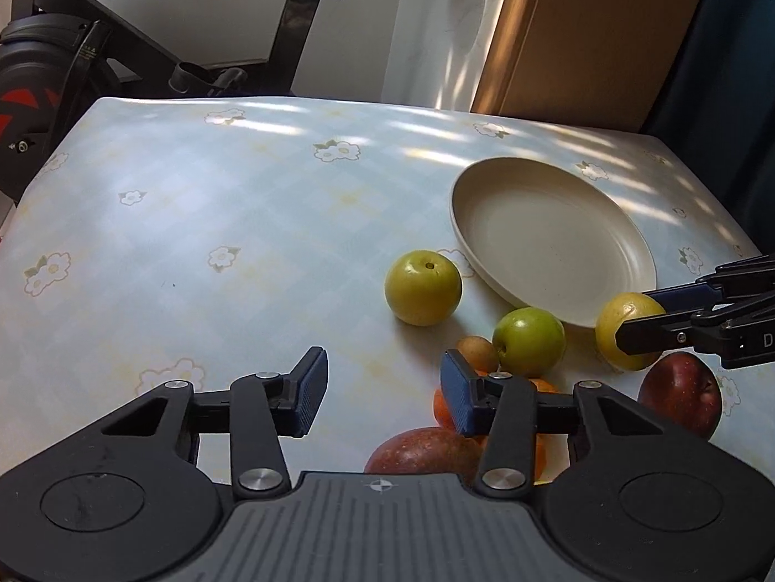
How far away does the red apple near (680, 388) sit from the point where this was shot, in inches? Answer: roughly 7.7 inches
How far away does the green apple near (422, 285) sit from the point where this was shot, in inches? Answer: roughly 9.4 inches
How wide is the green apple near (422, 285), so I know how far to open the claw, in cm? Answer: roughly 4.7 centimetres
